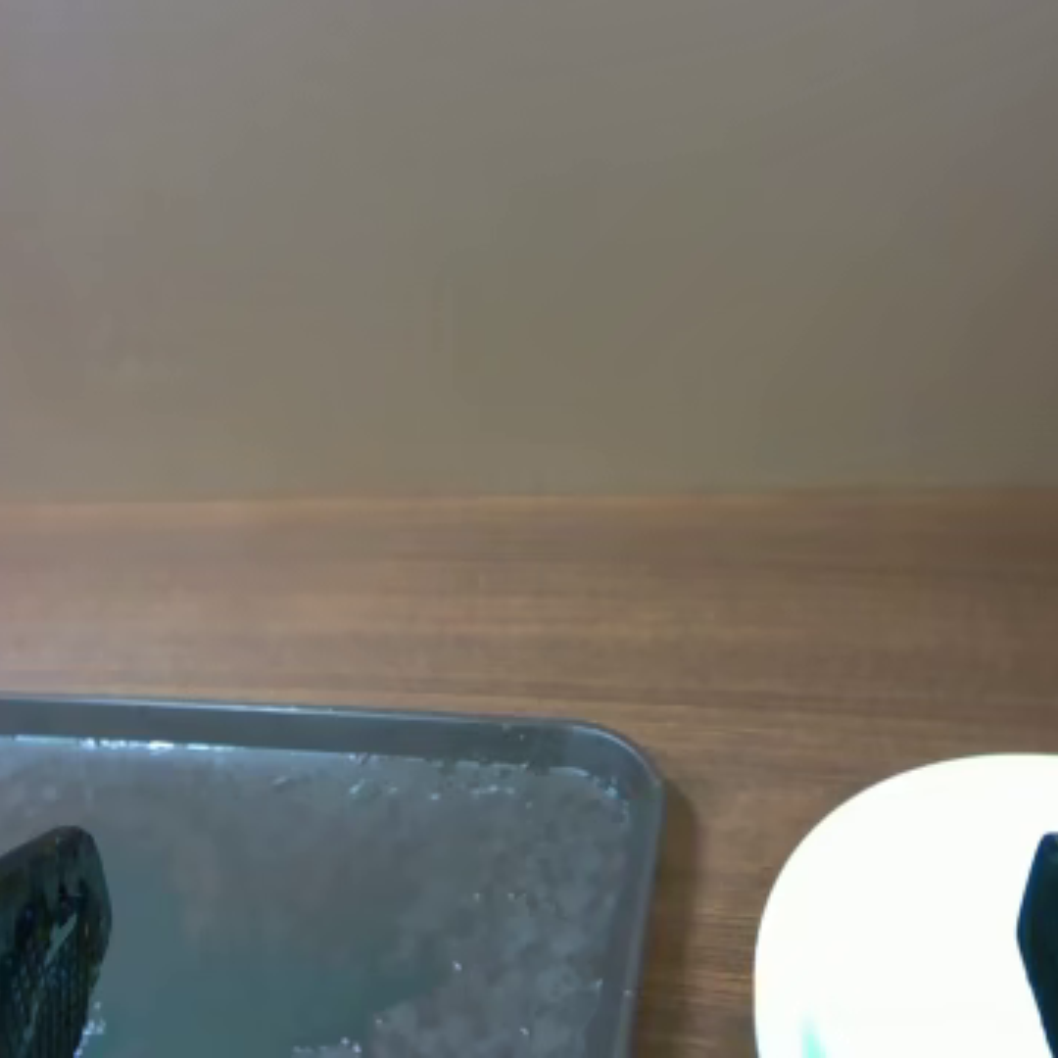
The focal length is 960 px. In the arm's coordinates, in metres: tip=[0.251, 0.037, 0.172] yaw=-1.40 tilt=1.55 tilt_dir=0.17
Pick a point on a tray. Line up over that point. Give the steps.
Tray: at (380, 865)
Spot straight below the gripper: below the picture
Offset right in the picture ≈ -0.085 m
Offset up in the picture ≈ 0.189 m
Picture right, in the arm's axes = (cos(yaw), sin(yaw)) = (cos(-1.40), sin(-1.40)) = (0.170, -0.985)
Picture up, in the arm's axes = (-sin(yaw), cos(yaw)) = (0.985, 0.170)
Move = offset right × picture right + offset up × picture up = -0.085 × (0.170, -0.985) + 0.189 × (0.985, 0.170) = (0.172, 0.116) m
Target = tip + move = (0.251, 0.037) + (0.172, 0.116) = (0.423, 0.153) m
Distance to move = √(0.172² + 0.116²) = 0.207 m
Lined up already (within 0.02 m)? 0.207 ≥ 0.02, so no
